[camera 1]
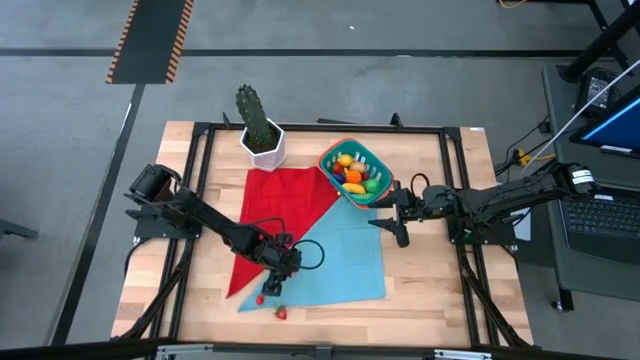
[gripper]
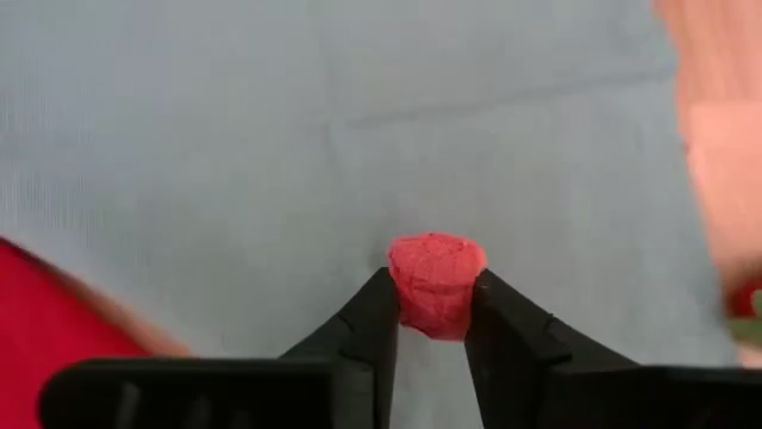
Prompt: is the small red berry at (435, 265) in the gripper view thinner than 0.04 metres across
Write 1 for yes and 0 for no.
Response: 1

